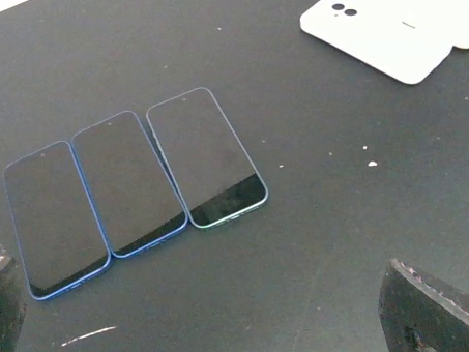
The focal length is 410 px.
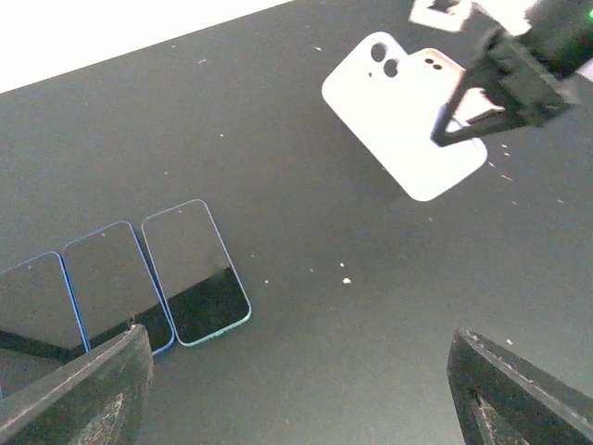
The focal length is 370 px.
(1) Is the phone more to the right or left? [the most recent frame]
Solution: Left.
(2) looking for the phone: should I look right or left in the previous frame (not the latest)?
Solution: Left.
